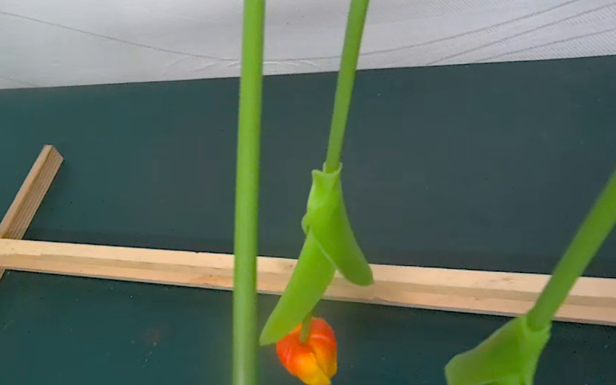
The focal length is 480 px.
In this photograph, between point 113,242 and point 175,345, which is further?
point 113,242

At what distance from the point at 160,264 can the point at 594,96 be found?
1.329ft

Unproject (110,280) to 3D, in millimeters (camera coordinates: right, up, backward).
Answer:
(-189, -78, -427)

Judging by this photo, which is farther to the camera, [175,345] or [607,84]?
[607,84]

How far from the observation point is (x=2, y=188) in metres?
0.530

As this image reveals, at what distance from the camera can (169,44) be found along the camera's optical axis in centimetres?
57.7

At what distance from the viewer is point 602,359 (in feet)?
1.098

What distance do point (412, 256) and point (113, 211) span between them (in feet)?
0.983

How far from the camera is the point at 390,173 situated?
17.89 inches

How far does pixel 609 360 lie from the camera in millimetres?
334

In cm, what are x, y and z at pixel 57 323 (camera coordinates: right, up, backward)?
(-23.2, -11.3, -40.6)

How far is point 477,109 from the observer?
0.486 metres

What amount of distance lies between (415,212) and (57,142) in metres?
0.435

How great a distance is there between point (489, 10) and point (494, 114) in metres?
0.095

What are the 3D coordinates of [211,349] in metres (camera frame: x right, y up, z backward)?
(-0.079, -0.118, -0.372)

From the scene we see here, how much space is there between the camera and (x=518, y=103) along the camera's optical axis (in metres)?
0.483

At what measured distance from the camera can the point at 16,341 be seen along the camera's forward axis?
40.1 cm

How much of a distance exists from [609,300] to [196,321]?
0.288 m

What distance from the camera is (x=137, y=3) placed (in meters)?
0.539

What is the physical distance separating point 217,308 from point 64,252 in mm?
150
